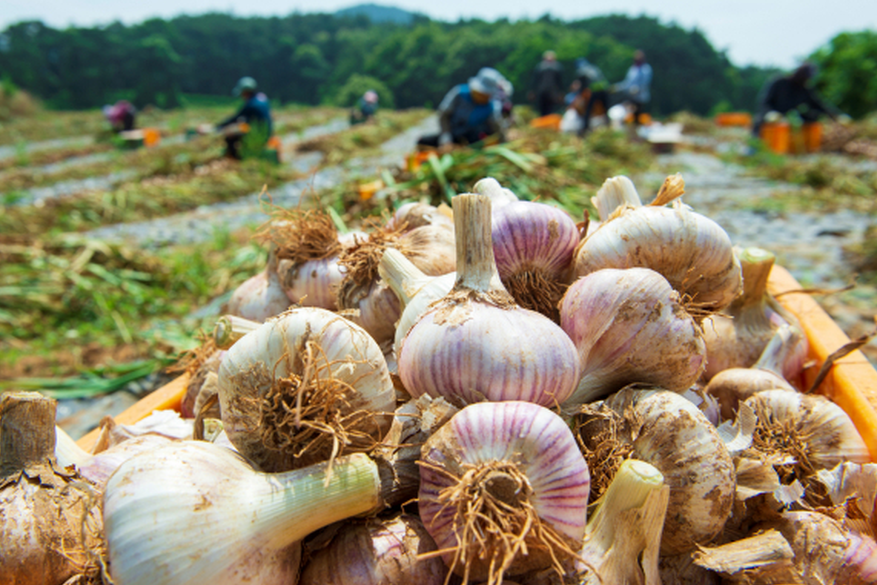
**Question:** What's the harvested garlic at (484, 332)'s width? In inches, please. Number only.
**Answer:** 1.8

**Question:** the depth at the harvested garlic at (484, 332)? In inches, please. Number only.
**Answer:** 7.7

